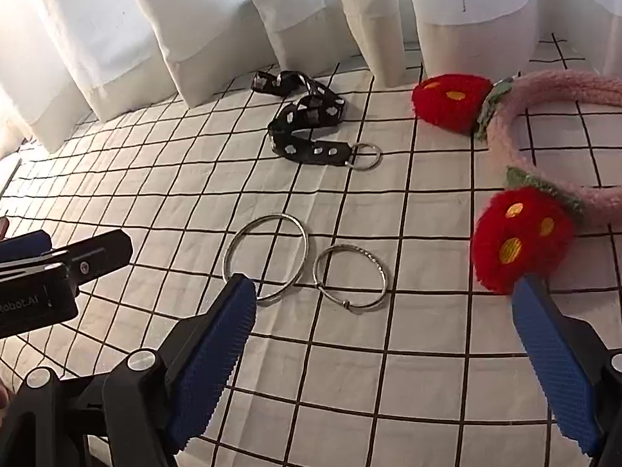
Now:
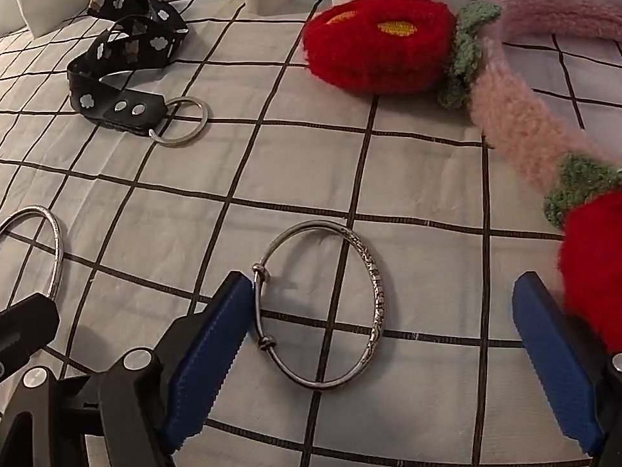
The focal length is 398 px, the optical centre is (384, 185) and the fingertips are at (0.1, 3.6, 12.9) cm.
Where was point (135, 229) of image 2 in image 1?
[355, 214]
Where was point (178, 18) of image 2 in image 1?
[331, 92]
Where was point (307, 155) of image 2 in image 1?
[444, 166]
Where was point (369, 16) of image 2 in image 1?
[442, 87]
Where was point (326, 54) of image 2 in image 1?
[423, 111]
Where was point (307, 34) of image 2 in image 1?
[413, 98]
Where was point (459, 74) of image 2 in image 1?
[480, 122]
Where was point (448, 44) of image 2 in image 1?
[478, 106]
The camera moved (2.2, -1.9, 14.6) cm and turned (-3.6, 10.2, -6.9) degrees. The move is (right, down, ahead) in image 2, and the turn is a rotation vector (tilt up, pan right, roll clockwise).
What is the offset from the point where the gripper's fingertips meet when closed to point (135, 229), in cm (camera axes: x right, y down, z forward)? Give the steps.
Same point in image 1: (355, 214)
Lens distortion: too large to triangulate
Estimated depth ≈ 12.7 cm
Right of the camera ≈ -9.4 cm
Down from the camera ≈ 1.7 cm
Offset = (right, down, depth) - fingertips = (-9.4, 1.7, 12.7) - (0.1, 3.6, 12.9) = (-9.5, -1.9, -0.2) cm
If I closed now, would that point be between the fingertips? no
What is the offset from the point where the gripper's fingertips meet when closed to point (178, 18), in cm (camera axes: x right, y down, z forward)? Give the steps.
Same point in image 1: (331, 92)
Lens distortion: too large to triangulate
Estimated depth ≈ 19.9 cm
Right of the camera ≈ -12.3 cm
Down from the camera ≈ -9.9 cm
Offset = (right, down, depth) - fingertips = (-12.3, -9.9, 19.9) - (0.1, 3.6, 12.9) = (-12.4, -13.5, 7.0) cm
If I closed now, would that point be between the fingertips? no
